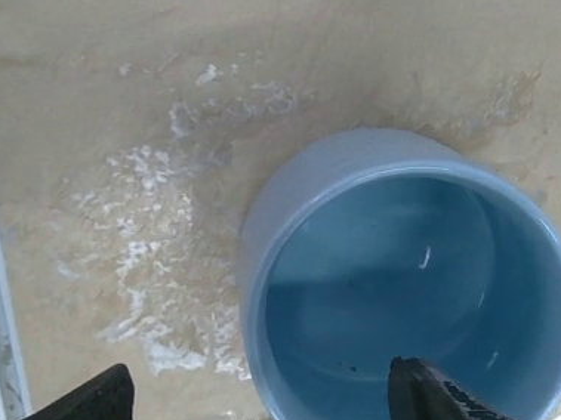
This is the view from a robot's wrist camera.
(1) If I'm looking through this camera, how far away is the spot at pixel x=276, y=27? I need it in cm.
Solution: 23.6
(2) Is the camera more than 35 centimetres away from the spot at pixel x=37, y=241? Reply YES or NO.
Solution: NO
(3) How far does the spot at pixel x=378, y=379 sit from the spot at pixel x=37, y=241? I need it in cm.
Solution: 14.3
